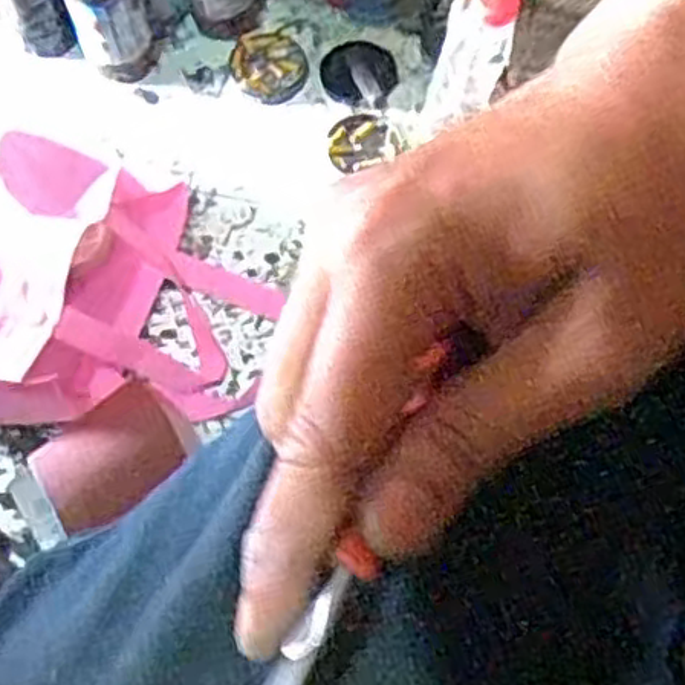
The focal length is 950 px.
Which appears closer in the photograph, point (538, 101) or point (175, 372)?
point (538, 101)

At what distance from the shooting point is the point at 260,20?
0.900 meters

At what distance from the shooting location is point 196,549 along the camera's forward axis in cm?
25.1

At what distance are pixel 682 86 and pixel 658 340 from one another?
0.180 ft

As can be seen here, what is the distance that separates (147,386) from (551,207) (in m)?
0.576

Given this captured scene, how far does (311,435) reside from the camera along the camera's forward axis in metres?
0.191

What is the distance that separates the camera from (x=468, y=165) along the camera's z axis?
0.193 meters

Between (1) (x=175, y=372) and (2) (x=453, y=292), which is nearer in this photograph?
(2) (x=453, y=292)

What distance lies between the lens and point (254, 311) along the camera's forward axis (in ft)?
2.562

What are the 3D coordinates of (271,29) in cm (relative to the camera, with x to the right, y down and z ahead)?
(-6.7, -29.2, 87.6)

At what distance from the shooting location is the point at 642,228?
0.623 feet

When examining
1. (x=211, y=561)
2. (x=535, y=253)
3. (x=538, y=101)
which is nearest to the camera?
(x=535, y=253)

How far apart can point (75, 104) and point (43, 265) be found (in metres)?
0.264

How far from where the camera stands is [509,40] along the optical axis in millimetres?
656

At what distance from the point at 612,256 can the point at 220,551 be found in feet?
0.407

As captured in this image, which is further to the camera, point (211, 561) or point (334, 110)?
point (334, 110)

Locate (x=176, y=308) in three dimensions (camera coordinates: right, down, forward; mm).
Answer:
(-138, -29, 781)

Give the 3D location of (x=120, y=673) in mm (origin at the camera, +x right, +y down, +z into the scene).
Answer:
(-55, 81, 231)

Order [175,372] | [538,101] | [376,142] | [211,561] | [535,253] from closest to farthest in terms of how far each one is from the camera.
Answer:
[535,253] → [538,101] → [211,561] → [175,372] → [376,142]

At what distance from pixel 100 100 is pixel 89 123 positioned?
3.4 cm

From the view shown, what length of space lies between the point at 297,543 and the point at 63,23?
2.514 ft

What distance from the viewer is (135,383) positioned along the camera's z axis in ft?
2.368

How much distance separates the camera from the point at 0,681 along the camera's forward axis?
243 mm
